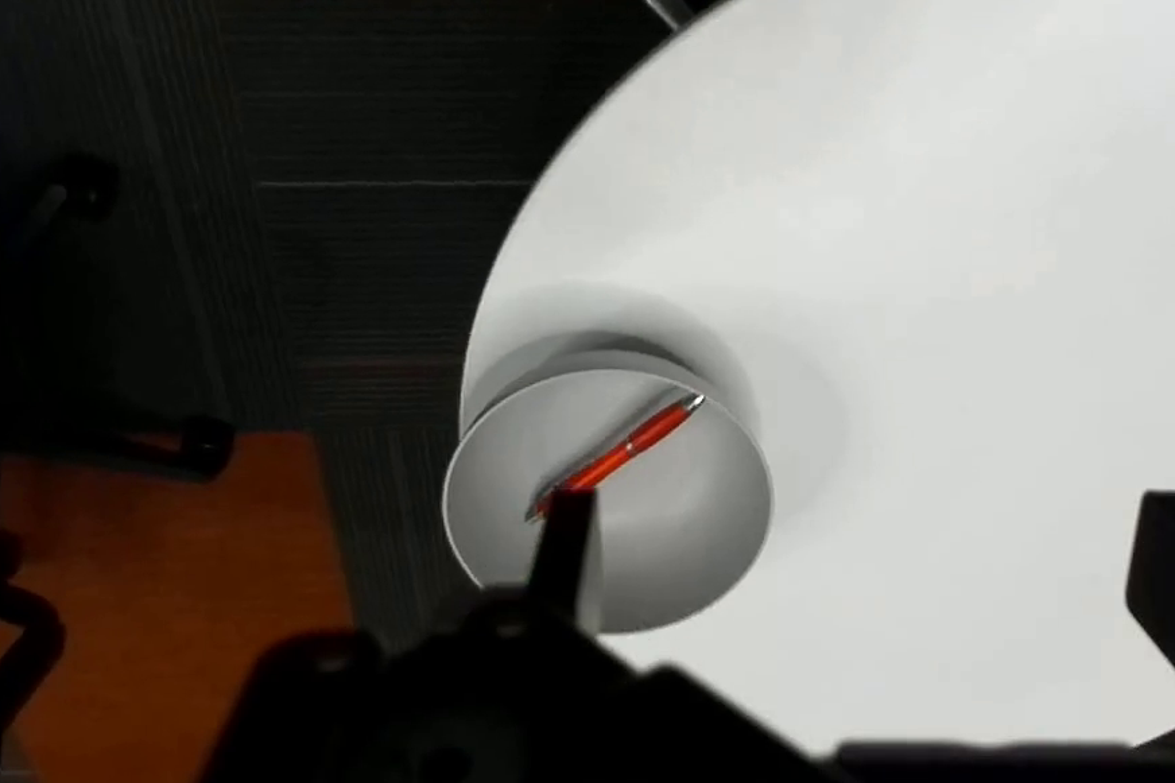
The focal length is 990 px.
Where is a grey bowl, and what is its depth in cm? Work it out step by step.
Location: (685, 502)
Opposite edges: (466, 432), (762, 544)
Span in pixels = √((762 - 466)² + (544 - 432)²) = 316 px
Actual span ≈ 16.9 cm
Depth = focal length · actual span / span in pixels = 990 · 16.9 / 316 = 52.9 cm
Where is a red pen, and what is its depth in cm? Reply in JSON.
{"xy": [666, 421], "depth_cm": 51.5}
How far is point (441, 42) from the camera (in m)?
1.16
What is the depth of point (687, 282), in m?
0.52
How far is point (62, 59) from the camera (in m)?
1.14
